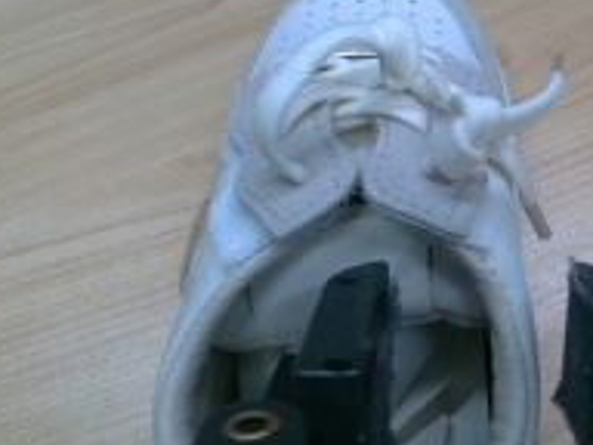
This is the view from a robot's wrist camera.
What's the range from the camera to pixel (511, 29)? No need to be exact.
It's about 20 centimetres away.
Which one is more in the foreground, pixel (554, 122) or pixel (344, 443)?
It looks like pixel (344, 443) is nearer.
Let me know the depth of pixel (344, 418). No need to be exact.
Close to 7 centimetres.
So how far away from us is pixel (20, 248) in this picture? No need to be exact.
20 centimetres, roughly.
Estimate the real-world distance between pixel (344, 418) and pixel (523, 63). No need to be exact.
It's about 16 centimetres.
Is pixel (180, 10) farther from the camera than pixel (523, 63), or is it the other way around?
Pixel (180, 10) lies farther out.
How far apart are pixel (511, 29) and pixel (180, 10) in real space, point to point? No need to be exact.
11 centimetres or so.
